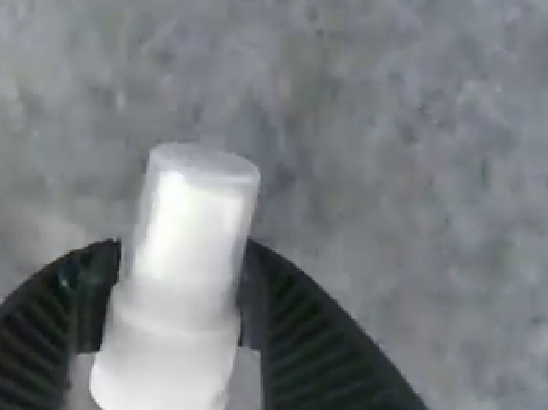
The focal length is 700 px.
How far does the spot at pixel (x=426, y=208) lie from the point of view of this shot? 13.9 centimeters
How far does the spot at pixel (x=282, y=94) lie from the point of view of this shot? 12.8 centimeters
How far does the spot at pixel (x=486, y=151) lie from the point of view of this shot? 13.5 centimeters
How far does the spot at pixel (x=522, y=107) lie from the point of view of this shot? 13.2 centimeters
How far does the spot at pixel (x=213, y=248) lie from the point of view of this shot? 11.6 centimeters
